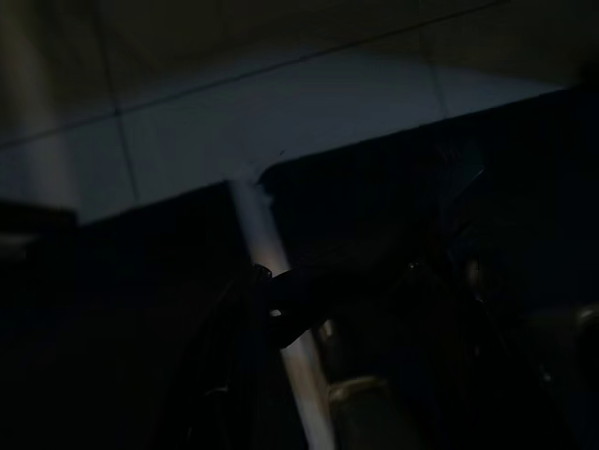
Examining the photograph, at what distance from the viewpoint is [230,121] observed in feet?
2.340

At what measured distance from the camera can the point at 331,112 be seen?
704 mm

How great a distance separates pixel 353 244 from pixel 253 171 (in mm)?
227

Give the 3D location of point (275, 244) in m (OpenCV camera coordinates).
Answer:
(-0.051, 0.039, 0.695)

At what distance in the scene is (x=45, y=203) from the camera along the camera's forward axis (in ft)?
2.375

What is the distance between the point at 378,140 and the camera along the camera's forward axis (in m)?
0.696

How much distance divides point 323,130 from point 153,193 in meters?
0.338

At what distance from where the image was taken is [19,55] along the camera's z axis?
2.526 ft

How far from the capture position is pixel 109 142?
0.729 m

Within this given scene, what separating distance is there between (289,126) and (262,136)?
5.4cm

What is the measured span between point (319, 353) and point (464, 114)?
507 millimetres

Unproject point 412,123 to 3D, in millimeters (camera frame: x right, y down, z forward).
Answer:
(199, -182, 696)

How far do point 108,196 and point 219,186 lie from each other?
21.6 centimetres

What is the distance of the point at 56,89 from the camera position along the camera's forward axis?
0.753 metres

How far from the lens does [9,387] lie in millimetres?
702

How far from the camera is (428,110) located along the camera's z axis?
697 millimetres

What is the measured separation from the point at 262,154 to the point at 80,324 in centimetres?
46.4

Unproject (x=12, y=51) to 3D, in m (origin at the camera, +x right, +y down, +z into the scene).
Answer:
(-0.594, -0.350, 0.773)
